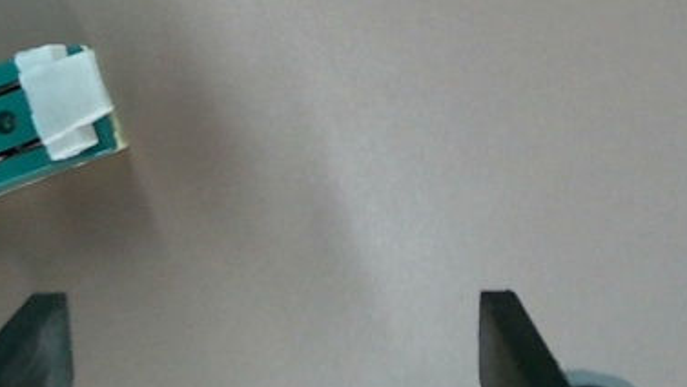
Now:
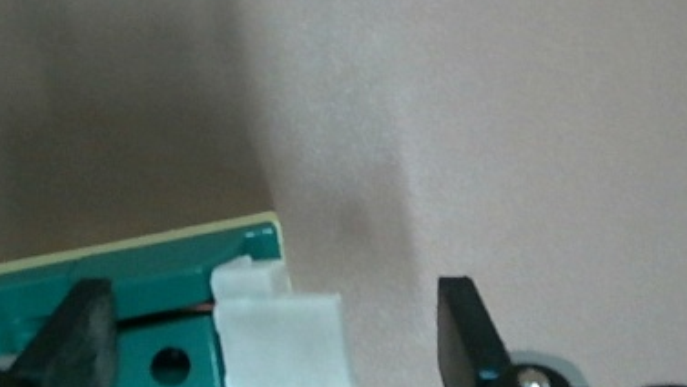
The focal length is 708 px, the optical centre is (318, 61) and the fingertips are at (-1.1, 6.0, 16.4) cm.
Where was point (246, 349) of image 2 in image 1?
[42, 95]
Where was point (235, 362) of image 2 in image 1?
[37, 105]
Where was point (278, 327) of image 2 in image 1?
[57, 77]
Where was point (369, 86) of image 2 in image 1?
out of view
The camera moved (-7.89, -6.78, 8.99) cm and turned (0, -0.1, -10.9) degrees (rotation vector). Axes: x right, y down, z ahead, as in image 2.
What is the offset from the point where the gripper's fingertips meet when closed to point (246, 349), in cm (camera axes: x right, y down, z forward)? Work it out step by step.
Same point in image 1: (42, 95)
Lens distortion: small
Corrected for the turn = (42, 95) rotated by (0, 0.1, 10.9) degrees = (42, 42)
Disparity in y = 42 − 349 = -307 px
Pixels from centre = 42 − 61 = -19 px
Depth = (focal length × move down − pixels from centre × move ahead) ÷ disparity = (708 × (-6.78) − (-19) × 8.99) ÷ (-307) = (-4800.24 − (-170.81)) ÷ (-307) = -4629.43 ÷ (-307) = 15.1 cm
Right of the camera = (x − centre x) × depth ÷ focal length = (246 − 318) × 15.1 ÷ 708 = -1.5 cm
Down from the camera = (y − centre y) × depth ÷ focal length = (349 − 61) × 15.1 ÷ 708 = 6.1 cm
Offset = (right, down, depth) − fingertips = (-1.5, 6.1, 15.1) − (-1.1, 6.0, 16.4) = (-0.4, 0.1, -1.3) cm
Would the fingertips close on that exact spot? yes
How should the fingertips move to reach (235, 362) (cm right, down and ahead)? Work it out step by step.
Same point in image 1: (37, 105)
Lens distortion: small
Corrected for the turn = (37, 105) rotated by (0, 0.1, 10.9) degrees = (35, 51)
Disparity in y = 51 − 362 = -311 px
Pixels from centre = 51 − 61 = -10 px
Depth = (focal length × move down − pixels from centre × move ahead) ÷ disparity = (708 × (-6.78) − (-10) × 8.99) ÷ (-311) = (-4800.24 − (-89.9)) ÷ (-311) = -4710.34 ÷ (-311) = 15.1 cm
Right of the camera = (x − centre x) × depth ÷ focal length = (235 − 318) × 15.1 ÷ 708 = -1.8 cm
Down from the camera = (y − centre y) × depth ÷ focal length = (362 − 61) × 15.1 ÷ 708 = 6.4 cm
Offset = (right, down, depth) − fingertips = (-1.8, 6.4, 15.1) − (-1.1, 6.0, 16.4) = (-0.7, 0.4, -1.3) cm
Would the fingertips close on that exact spot? yes
